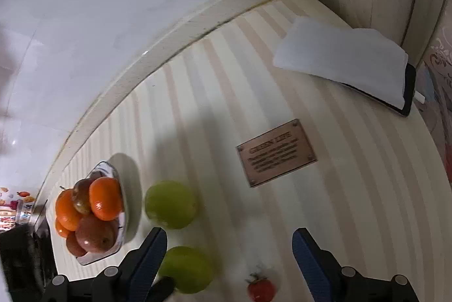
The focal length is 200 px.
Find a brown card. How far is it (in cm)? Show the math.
Location: (283, 149)
Edge pixels: (243, 166), (307, 139)
Size in the image = √((307 − 243)² + (166 − 139)²) = 69 px
Real size ≈ 7.3 cm
Depth = focal length × real size / size in the image = 200 × 7.3 / 69 = 21.2 cm
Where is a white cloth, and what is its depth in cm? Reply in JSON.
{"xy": [361, 59], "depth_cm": 15.3}
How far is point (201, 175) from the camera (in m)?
0.238
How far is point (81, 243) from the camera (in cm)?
24.9
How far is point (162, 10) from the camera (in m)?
0.212
